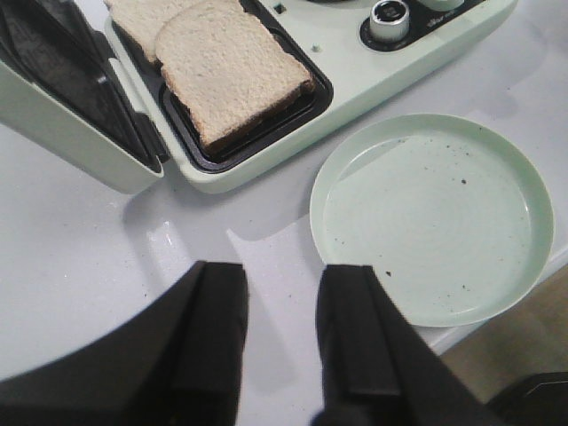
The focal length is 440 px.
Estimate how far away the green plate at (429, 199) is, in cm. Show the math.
Actual size ≈ 18.3 cm
Opposite edges: (339, 147), (533, 284)
Size in pixels = √((533 - 339)² + (284 - 147)²) = 237 px
Depth = focal length × actual size / size in pixels = 440 × 18.3 / 237 = 34.0 cm
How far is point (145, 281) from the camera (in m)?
0.385
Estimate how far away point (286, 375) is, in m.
0.331
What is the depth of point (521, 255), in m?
0.337
